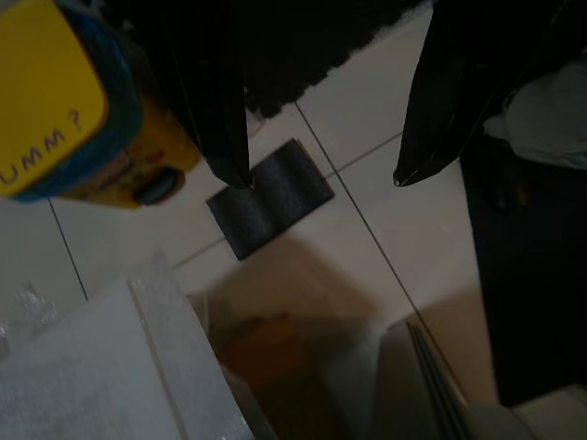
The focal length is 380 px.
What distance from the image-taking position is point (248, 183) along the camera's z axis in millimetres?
116

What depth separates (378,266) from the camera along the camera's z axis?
71.7 cm

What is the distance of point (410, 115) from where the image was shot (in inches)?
3.99

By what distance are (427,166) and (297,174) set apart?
2.086 feet

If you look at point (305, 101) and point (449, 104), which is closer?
point (449, 104)

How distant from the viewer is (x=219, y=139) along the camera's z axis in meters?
0.083

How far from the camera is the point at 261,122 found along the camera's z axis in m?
0.745

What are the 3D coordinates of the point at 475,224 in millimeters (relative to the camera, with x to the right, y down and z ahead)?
(326, 7, 675)

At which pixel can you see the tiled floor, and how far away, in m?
[368,239], 0.718 m

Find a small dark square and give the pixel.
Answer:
[270,196]

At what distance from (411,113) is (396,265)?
0.639 meters

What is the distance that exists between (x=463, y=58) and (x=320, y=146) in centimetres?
68.2

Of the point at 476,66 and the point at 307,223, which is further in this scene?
the point at 307,223

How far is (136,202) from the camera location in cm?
72.5

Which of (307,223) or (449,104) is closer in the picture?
(449,104)

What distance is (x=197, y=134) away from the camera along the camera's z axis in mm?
80

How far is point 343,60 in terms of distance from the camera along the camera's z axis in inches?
28.56

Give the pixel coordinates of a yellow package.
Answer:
(52, 100)

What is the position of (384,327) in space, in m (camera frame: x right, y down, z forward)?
(0.173, 0.203, 0.713)

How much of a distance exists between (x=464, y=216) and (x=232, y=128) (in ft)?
2.313
